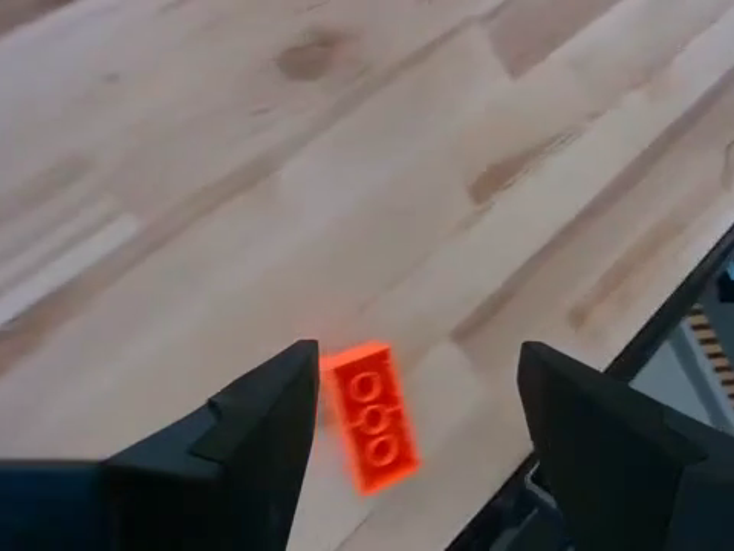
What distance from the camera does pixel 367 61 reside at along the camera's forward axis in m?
0.246

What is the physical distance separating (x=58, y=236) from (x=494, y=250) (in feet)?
0.681

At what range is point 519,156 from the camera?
280 mm

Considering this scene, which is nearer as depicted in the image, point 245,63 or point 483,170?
point 245,63

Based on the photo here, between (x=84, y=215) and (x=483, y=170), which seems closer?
(x=84, y=215)

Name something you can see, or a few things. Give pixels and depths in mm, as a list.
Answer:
- red block (370,417): 227 mm

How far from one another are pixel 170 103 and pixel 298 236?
0.257ft

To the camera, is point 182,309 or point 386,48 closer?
point 182,309

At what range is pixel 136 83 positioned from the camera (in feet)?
0.682

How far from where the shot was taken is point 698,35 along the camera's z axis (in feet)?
1.105

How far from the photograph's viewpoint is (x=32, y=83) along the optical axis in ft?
0.639

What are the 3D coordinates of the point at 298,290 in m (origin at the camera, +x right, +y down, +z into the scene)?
(-0.032, 0.007, 0.234)

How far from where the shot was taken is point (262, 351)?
228 mm

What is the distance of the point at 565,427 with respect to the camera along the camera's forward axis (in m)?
0.085

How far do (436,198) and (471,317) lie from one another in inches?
2.66

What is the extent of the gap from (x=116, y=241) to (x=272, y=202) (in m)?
0.067

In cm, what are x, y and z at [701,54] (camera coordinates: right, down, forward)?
(23.5, -15.5, 33.8)

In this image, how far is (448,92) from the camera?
263 millimetres
